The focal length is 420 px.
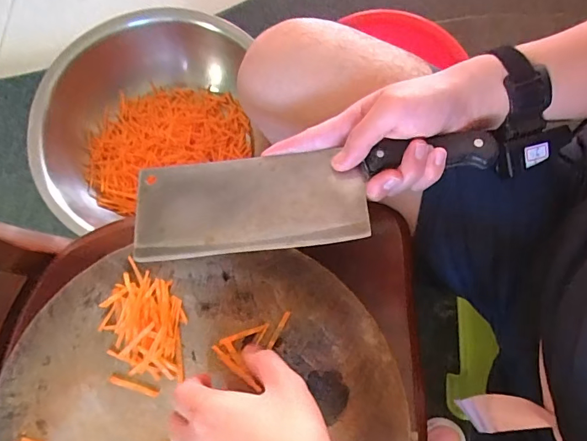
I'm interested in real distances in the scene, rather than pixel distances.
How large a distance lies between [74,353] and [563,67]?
18.84 inches

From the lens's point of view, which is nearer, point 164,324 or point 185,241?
point 185,241

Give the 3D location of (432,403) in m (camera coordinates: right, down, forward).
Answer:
(0.265, 0.349, 0.786)

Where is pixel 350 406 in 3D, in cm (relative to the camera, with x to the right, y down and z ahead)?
(4.8, 15.6, 35.3)

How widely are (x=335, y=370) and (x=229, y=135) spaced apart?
44.5 cm

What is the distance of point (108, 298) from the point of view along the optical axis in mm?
375

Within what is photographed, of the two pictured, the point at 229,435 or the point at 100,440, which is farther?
the point at 100,440

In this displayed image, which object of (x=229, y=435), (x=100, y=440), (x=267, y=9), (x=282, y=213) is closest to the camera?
(x=229, y=435)

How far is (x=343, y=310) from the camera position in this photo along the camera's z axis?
1.193 feet

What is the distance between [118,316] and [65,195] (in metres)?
0.30

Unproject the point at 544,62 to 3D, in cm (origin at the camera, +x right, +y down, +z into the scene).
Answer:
(21.0, -13.2, 33.6)

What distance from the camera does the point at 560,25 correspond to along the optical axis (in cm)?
105.5

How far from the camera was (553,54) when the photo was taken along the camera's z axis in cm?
33.4

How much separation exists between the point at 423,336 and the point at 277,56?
0.61 meters

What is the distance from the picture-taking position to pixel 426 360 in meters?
0.79

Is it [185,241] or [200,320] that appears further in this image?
[200,320]

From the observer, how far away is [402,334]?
412mm

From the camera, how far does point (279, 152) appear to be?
351mm

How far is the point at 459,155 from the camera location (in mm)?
332

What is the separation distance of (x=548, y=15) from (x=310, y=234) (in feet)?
3.57

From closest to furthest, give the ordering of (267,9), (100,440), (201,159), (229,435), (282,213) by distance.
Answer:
(229,435) → (282,213) → (100,440) → (201,159) → (267,9)

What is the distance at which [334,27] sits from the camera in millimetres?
388

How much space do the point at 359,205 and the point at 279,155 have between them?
7.9 cm
